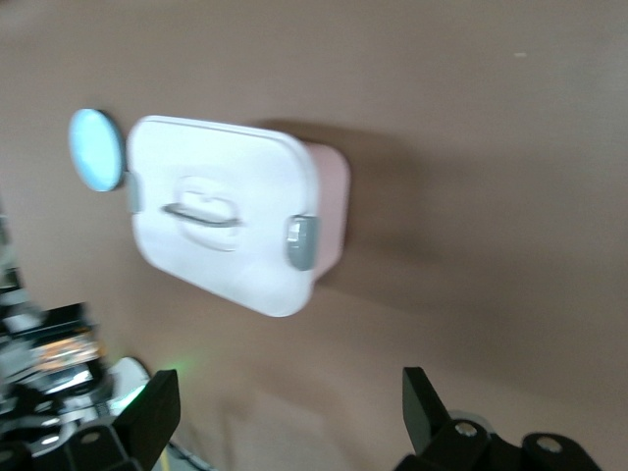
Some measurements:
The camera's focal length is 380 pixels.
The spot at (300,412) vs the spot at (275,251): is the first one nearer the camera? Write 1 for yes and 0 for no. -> 0
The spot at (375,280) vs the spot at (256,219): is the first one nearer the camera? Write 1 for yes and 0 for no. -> 0
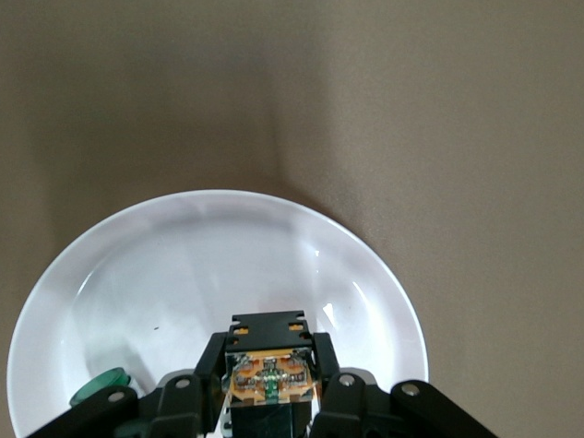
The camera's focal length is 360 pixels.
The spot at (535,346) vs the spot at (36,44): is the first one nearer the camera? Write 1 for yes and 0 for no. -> 0
